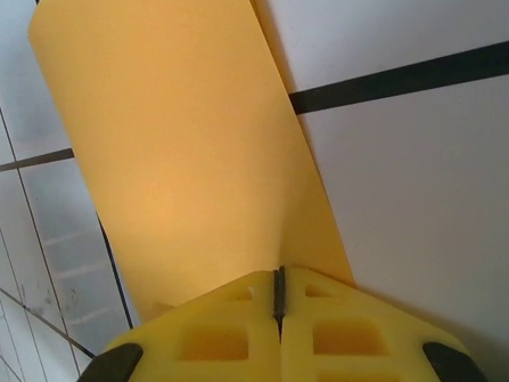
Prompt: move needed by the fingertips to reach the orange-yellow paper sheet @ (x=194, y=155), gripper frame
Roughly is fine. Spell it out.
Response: One inch to the left, one inch up, one inch forward

